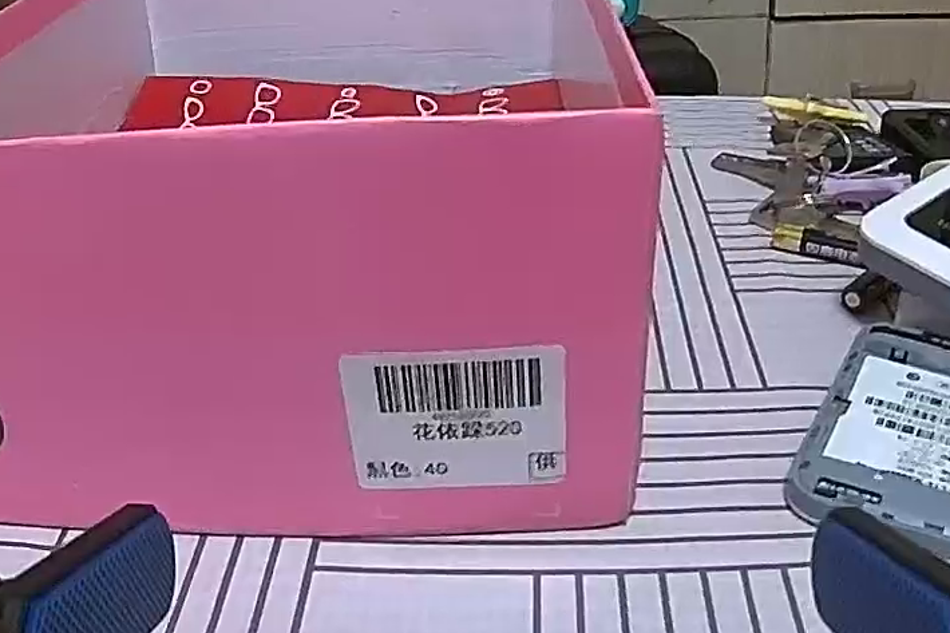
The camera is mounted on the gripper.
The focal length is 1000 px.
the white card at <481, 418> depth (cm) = 23.0
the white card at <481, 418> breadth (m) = 0.051
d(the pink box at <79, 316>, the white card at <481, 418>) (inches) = 3.8
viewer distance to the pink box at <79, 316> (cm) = 21.7
